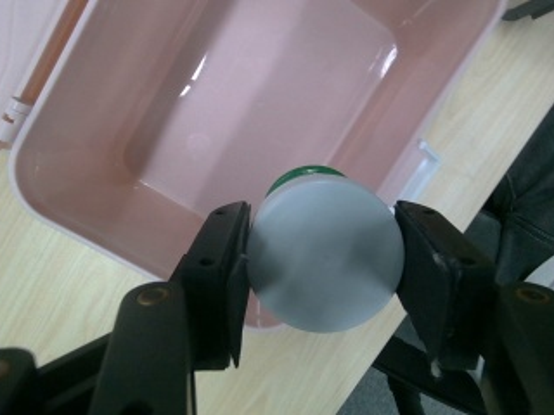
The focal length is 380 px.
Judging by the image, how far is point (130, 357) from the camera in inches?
2.17

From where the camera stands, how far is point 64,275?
0.312 m

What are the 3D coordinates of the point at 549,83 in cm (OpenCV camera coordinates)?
(22.8, -10.3, 30.6)

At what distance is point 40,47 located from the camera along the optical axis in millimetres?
168

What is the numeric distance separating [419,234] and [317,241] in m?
0.024

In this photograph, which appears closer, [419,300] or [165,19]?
[419,300]

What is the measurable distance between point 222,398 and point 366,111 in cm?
28.5

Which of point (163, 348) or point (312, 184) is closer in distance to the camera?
point (163, 348)

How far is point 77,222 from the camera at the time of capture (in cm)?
19.0

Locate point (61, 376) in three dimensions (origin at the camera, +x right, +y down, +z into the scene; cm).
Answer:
(-3.6, 2.8, 6.3)

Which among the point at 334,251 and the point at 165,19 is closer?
the point at 334,251

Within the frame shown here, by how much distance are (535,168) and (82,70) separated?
449 millimetres

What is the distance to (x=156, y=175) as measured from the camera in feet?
0.981

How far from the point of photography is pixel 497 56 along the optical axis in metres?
0.298

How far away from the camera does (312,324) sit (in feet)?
0.316

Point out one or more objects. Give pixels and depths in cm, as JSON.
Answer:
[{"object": "grey-capped bottle", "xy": [326, 256], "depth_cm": 9.2}, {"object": "pink box", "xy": [56, 185], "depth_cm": 20.2}]

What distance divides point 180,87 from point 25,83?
0.425 feet

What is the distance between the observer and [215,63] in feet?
0.936
